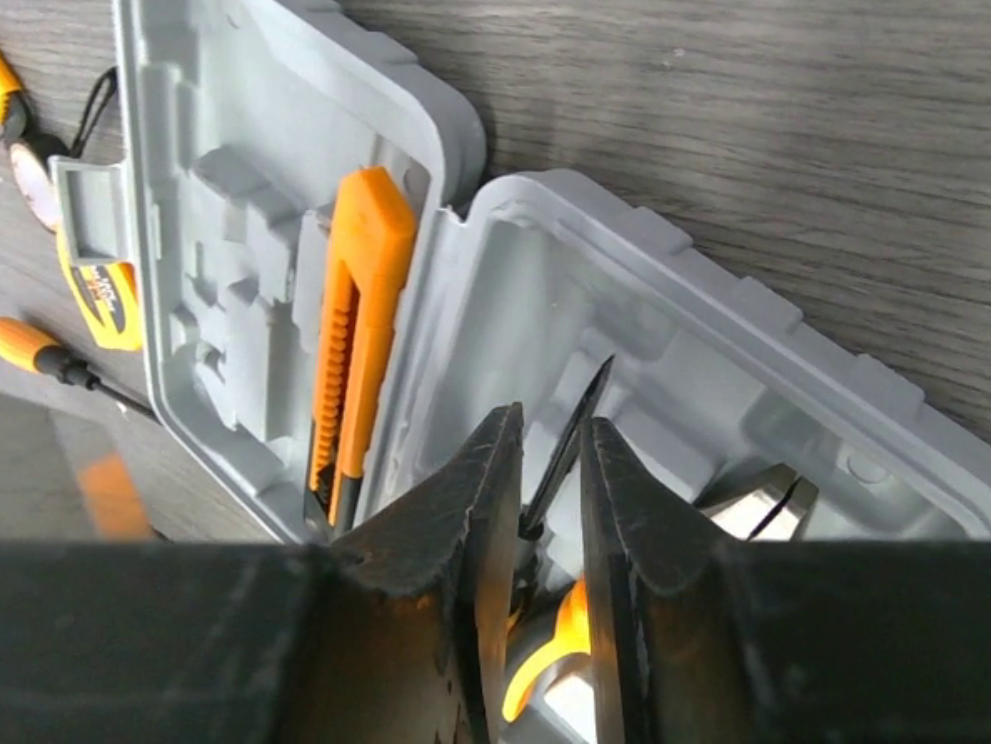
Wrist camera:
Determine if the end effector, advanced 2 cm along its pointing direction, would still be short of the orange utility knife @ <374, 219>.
yes
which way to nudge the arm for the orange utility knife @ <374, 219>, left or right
left
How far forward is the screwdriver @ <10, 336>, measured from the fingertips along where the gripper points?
about 17.7 cm
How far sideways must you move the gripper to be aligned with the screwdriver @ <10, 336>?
left by 30.9 cm
